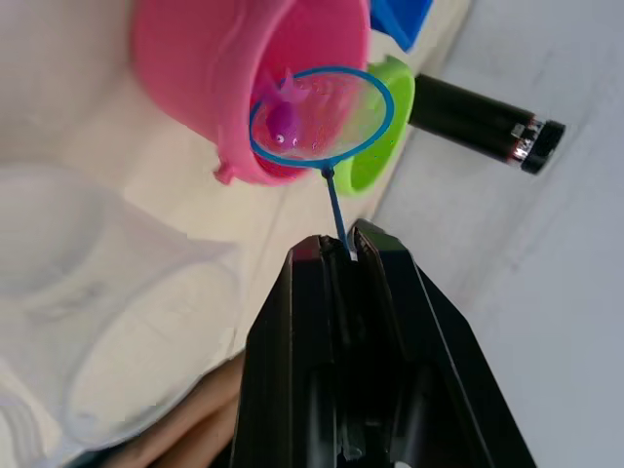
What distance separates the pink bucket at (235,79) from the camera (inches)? 5.4 inches.
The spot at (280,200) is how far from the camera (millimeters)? 399 millimeters.
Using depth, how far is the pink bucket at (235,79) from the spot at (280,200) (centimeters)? 26.3 centimeters.
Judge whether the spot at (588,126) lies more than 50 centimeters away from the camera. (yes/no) Yes.
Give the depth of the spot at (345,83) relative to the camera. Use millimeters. 187 millimeters.
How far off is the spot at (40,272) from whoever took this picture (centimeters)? 18.4 centimeters.
